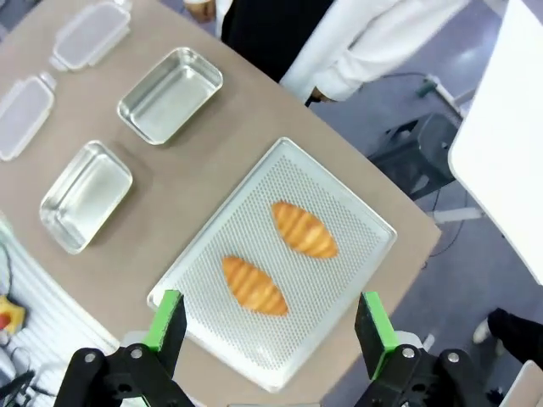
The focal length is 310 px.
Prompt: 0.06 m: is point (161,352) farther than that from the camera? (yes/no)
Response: Yes.

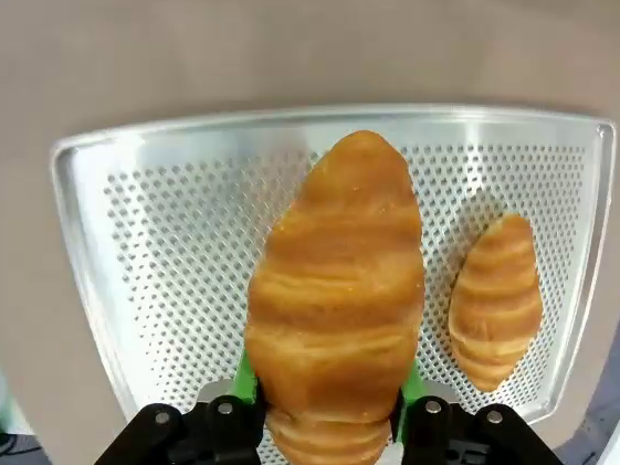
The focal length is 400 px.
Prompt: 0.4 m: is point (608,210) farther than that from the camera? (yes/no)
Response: No.

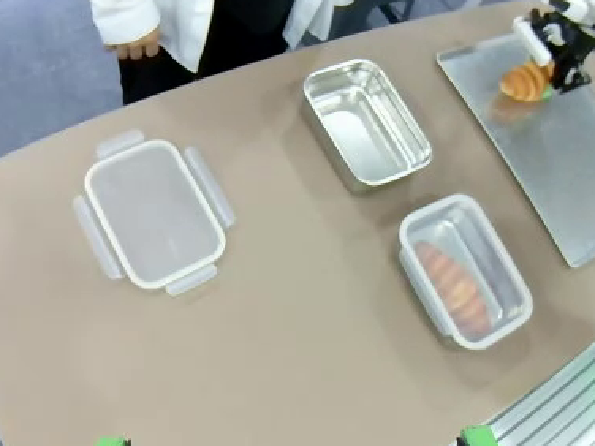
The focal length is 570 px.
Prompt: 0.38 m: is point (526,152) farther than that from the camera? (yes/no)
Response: Yes.

